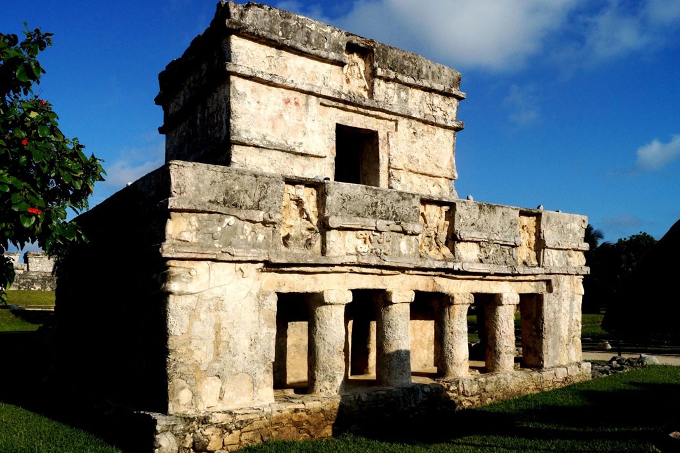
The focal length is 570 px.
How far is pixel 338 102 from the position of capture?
9891 millimetres

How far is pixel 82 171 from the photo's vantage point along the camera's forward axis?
5.50 metres

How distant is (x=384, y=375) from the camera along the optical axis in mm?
7726

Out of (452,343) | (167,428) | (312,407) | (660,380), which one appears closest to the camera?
(167,428)

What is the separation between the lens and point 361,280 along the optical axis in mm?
7444

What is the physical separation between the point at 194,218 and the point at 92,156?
3.92ft

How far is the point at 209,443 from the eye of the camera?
19.2 feet

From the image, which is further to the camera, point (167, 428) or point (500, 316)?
point (500, 316)

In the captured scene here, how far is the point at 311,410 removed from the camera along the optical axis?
6680 millimetres

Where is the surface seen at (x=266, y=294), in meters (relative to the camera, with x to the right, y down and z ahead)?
(-0.86, 0.80, 6.61)

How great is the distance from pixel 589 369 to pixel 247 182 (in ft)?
24.5

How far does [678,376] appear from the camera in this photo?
1143 centimetres

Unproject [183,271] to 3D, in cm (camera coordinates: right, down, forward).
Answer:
(-166, 48, 599)

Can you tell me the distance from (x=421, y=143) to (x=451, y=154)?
79 cm

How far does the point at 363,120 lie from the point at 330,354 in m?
4.73

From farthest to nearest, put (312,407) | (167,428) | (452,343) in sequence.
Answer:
(452,343), (312,407), (167,428)

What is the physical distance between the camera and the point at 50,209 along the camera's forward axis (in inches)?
185

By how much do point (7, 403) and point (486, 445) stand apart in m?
6.65

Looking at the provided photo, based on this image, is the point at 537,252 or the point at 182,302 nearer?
the point at 182,302

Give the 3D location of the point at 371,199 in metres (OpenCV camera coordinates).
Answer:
(0.42, -0.36, 7.60)

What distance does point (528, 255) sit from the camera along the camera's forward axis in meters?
9.68

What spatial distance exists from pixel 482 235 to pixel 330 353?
331cm
